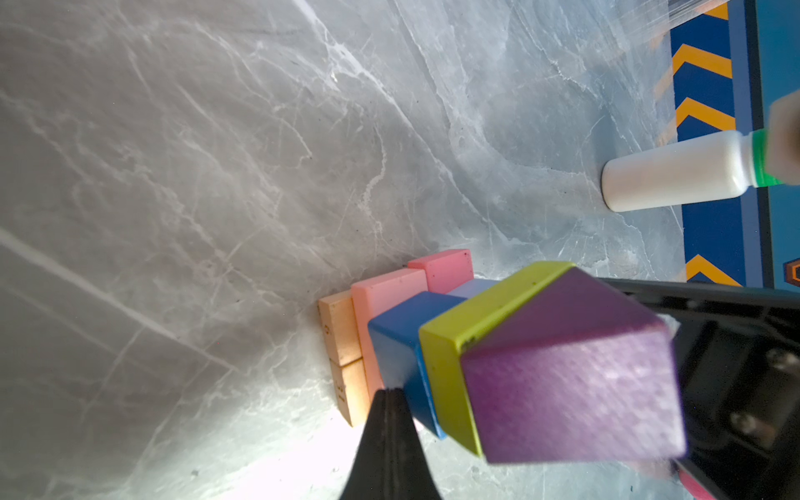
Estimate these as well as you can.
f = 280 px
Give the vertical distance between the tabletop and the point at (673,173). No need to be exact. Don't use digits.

five centimetres

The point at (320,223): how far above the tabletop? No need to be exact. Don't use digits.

zero centimetres

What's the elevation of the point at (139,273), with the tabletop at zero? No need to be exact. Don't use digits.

zero centimetres

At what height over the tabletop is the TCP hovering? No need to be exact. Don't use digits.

four centimetres

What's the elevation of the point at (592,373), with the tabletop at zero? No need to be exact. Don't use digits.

ten centimetres

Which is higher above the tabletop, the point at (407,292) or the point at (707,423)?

the point at (707,423)

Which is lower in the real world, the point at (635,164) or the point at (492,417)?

the point at (635,164)

